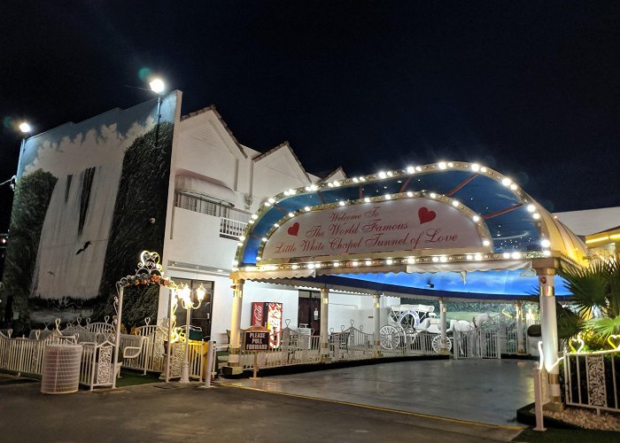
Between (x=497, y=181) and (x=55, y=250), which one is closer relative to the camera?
(x=497, y=181)

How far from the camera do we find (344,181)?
1198 centimetres

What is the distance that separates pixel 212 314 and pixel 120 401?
10.8 meters

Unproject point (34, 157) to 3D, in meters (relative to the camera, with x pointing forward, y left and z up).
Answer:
(25.30, 14.50, 3.38)

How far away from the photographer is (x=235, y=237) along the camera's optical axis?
2067 centimetres

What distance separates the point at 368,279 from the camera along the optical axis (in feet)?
56.6

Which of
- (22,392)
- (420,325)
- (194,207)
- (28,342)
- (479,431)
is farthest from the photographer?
(420,325)

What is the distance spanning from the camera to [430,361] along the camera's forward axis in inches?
757

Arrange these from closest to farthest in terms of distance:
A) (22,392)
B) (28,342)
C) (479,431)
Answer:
(479,431), (22,392), (28,342)

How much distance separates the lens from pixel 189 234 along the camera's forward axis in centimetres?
1877

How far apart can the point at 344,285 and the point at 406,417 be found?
812 centimetres

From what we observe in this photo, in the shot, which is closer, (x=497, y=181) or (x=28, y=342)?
(x=497, y=181)

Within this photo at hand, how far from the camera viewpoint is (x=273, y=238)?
525 inches

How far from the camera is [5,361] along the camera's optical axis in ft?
40.7

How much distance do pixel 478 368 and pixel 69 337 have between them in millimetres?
13097

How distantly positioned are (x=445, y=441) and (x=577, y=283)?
387 centimetres

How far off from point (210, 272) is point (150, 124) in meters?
6.41

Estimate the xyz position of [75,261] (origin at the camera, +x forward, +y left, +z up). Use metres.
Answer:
(20.77, 10.11, -1.74)

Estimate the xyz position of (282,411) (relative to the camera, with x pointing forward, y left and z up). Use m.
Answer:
(8.37, 0.47, -3.30)

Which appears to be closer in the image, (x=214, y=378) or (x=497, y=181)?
(x=497, y=181)

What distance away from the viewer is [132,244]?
1850 cm

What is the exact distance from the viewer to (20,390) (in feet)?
32.0

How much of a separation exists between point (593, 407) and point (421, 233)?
4.44m
